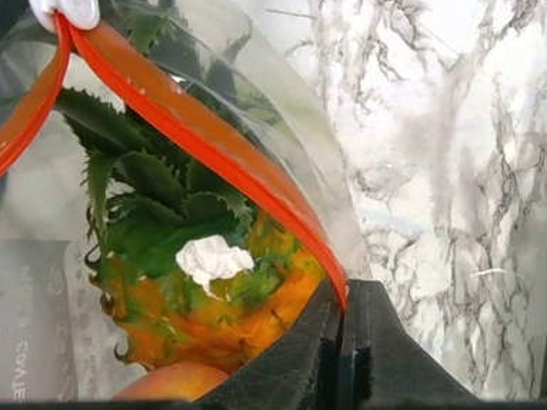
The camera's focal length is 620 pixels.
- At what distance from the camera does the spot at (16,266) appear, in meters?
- 0.373 m
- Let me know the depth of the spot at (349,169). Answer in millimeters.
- 398 mm
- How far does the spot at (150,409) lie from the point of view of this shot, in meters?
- 0.036 m
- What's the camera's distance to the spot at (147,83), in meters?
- 0.150 m
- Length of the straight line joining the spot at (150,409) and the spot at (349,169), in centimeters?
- 36.8 cm
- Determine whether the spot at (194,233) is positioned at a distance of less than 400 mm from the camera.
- yes
